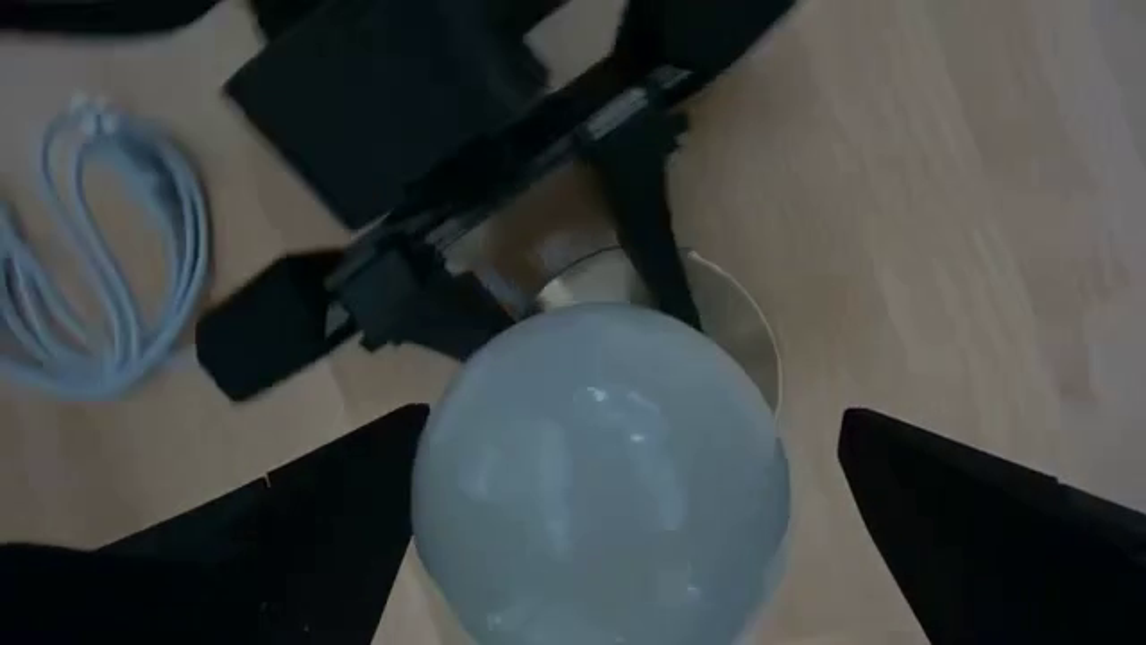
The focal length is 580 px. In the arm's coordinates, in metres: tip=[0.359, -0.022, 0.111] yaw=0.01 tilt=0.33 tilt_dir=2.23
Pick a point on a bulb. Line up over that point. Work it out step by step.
Bulb: pixel (598, 475)
Spot straight below the gripper: (633, 424)
Error right in the picture ≈ -0.002 m
Error up in the picture ≈ -0.001 m
Picture right, in the arm's axes = (cos(yaw), sin(yaw)) = (cos(0.01), sin(0.01)) = (1.000, 0.010)
Picture up, in the arm's axes = (-sin(yaw), cos(yaw)) = (-0.010, 1.000)
Move = error right * picture right + error up * picture up = -0.002 * (1.000, 0.010) + (-0.001) * (-0.010, 1.000) = (-0.002, -0.001) m
Target = tip + move = (0.359, -0.022) + (-0.002, -0.001) = (0.357, -0.023) m
Distance to move = sqrt((-0.002)^2 + (-0.001)^2) = 0.002 m
Already lined up (within 0.02 m)? 0.002 < 0.02, so yes
